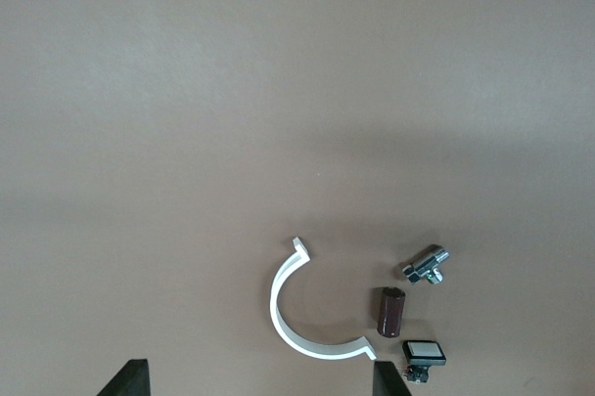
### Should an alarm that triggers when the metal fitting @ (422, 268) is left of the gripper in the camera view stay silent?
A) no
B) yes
B

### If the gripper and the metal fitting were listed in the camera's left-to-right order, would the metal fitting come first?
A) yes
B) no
B

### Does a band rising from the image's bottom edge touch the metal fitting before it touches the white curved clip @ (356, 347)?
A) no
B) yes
A

